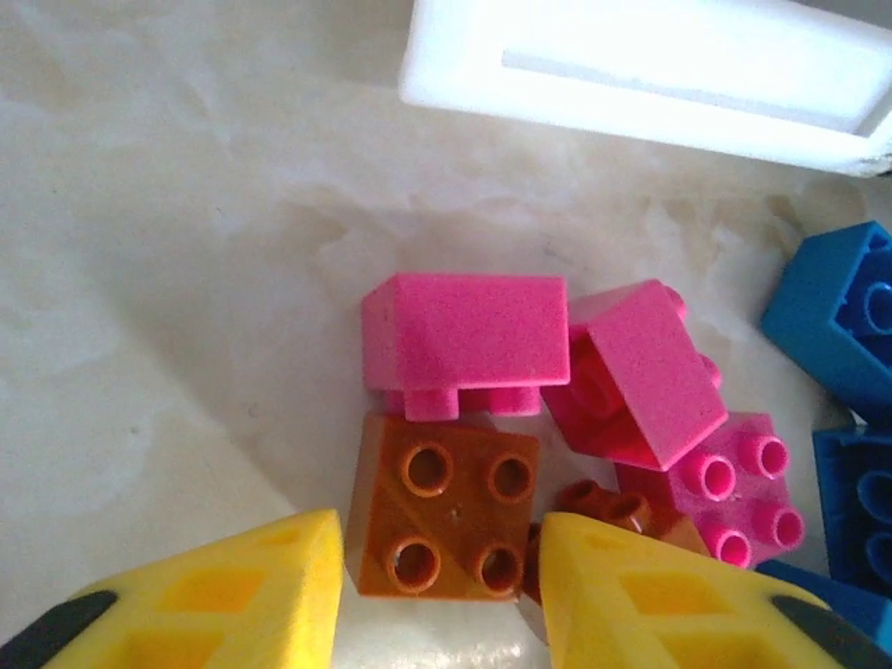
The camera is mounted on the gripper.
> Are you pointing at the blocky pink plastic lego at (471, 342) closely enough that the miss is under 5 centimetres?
Yes
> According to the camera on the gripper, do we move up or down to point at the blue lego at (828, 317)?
Up
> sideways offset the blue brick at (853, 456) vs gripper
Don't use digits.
Right by eleven centimetres
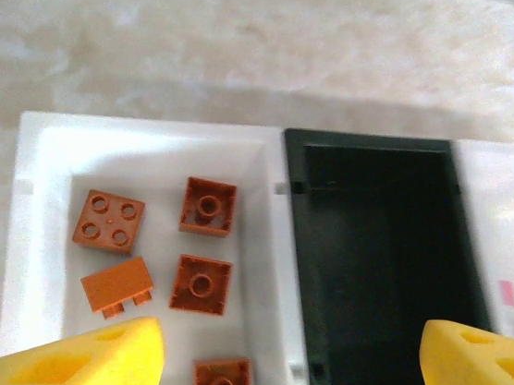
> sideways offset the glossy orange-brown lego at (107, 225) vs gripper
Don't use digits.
Left by eleven centimetres
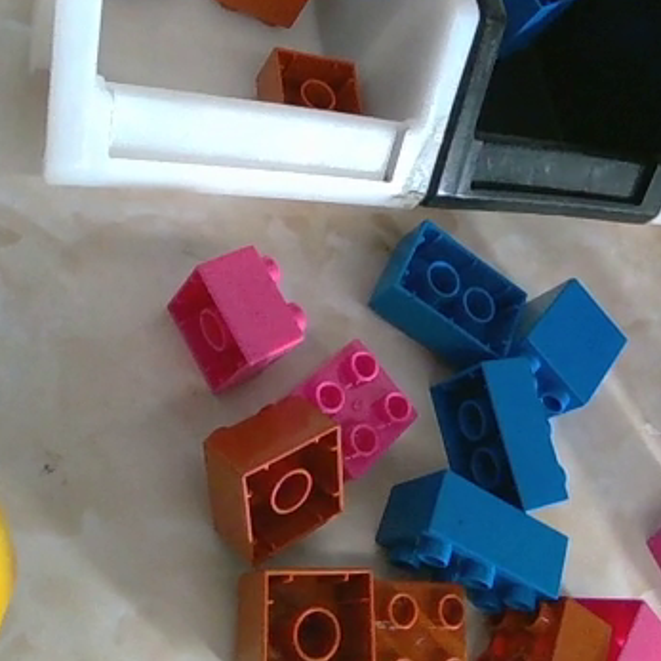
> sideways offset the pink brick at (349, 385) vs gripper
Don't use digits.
Left by one centimetre
